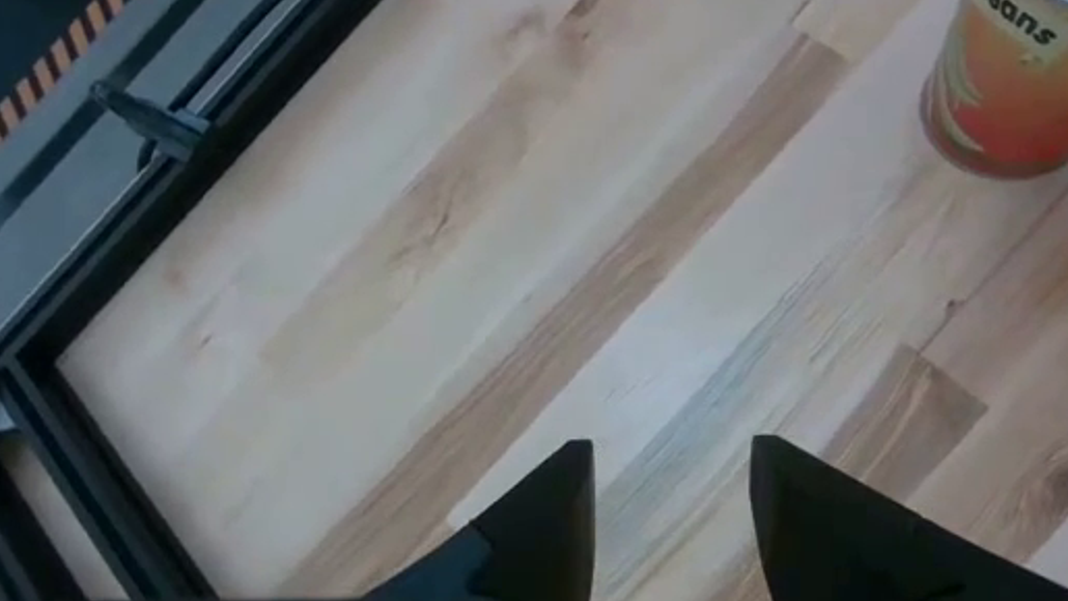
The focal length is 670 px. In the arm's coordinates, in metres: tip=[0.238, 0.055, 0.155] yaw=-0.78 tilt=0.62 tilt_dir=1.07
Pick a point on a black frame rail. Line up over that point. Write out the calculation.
Black frame rail: at (9, 371)
Spot straight below the gripper: (716, 496)
Gap right in the picture ≈ -0.364 m
Gap up in the picture ≈ 0.066 m
Picture right, in the arm's axes = (cos(yaw), sin(yaw)) = (cos(-0.78), sin(-0.78)) = (0.711, -0.703)
Picture up, in the arm's axes = (-sin(yaw), cos(yaw)) = (0.703, 0.711)
Move = gap right · picture right + gap up · picture up = -0.364 · (0.711, -0.703) + 0.066 · (0.703, 0.711) = (-0.212, 0.303) m
Target = tip + move = (0.238, 0.055) + (-0.212, 0.303) = (0.026, 0.358) m
Length of the move = √((-0.212)² + 0.303²) = 0.370 m
Lined up already (within 0.02 m)? 0.370 ≥ 0.02, so no
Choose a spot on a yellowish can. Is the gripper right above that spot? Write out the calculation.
Yellowish can: at (1064, 34)
Spot straight below the gripper: (716, 496)
Gap right in the picture ≈ 0.110 m
Gap up in the picture ≈ 0.127 m
Picture right, in the arm's axes = (cos(yaw), sin(yaw)) = (cos(-0.78), sin(-0.78)) = (0.711, -0.703)
Picture up, in the arm's axes = (-sin(yaw), cos(yaw)) = (0.703, 0.711)
Move = gap right · picture right + gap up · picture up = 0.110 · (0.711, -0.703) + 0.127 · (0.703, 0.711) = (0.167, 0.013) m
Target = tip + move = (0.238, 0.055) + (0.167, 0.013) = (0.405, 0.068) m
Length of the move = √(0.167² + 0.013²) = 0.168 m
Lined up (within 0.02 m)? 0.168 ≥ 0.02, so no
